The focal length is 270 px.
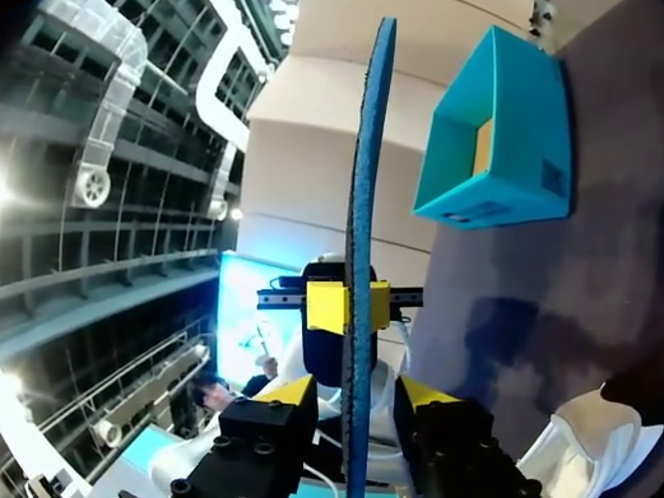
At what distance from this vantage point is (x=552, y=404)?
0.191 meters

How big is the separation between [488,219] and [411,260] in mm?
1516

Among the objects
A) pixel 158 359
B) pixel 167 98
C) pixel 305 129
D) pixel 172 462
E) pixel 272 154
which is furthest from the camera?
pixel 158 359

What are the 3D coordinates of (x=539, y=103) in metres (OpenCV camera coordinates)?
(0.278, -0.217, 0.250)

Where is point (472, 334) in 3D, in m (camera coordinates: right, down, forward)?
(0.271, 0.162, 0.450)

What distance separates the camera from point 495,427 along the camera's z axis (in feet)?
0.906

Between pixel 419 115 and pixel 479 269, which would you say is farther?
pixel 419 115

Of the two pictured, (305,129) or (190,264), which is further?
(190,264)

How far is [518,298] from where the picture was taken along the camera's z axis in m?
0.335

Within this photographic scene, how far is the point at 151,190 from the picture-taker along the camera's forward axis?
176.41 inches

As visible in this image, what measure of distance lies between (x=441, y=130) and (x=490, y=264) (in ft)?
1.235

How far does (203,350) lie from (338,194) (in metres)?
6.748

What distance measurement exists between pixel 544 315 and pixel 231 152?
22.468 ft

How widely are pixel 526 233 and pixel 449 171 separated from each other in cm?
31.4

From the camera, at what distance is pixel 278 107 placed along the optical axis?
1.563m

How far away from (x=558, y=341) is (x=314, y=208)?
68.29 inches

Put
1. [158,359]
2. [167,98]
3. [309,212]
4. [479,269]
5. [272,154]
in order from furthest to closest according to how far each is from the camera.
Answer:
[158,359] > [167,98] > [309,212] > [272,154] > [479,269]

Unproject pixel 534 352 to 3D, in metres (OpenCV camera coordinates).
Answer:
(0.268, 0.131, 0.261)

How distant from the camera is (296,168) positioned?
172.7 centimetres

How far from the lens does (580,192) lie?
230mm

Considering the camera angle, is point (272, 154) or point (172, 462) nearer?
point (172, 462)

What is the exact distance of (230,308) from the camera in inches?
68.10

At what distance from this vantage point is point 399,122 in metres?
1.539
